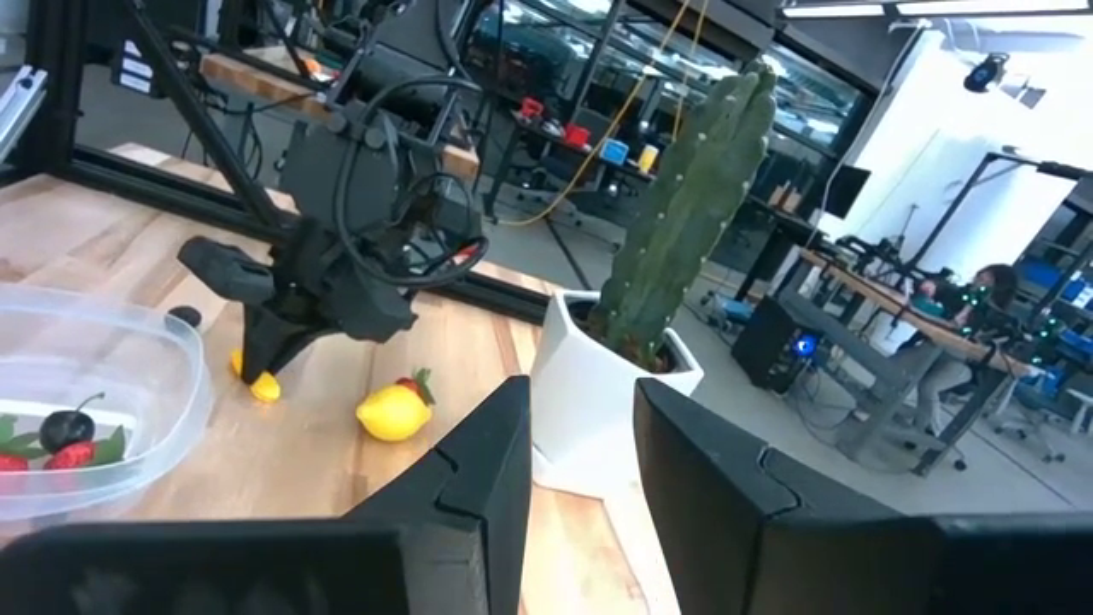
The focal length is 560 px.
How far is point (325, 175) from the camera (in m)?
0.34
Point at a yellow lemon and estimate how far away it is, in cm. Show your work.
Position in the image: (393, 412)
Edges: (371, 435), (414, 392)
Size in pixels = sqrt((414 - 371)^2 + (435 - 392)^2) = 61 px
Real size: about 4.5 cm
Depth = focal length * real size / size in pixels = 560 * 4.5 / 61 = 41.3 cm
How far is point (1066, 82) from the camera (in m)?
4.04
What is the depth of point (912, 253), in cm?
399.4
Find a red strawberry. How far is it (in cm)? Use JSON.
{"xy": [74, 455], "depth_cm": 28.9}
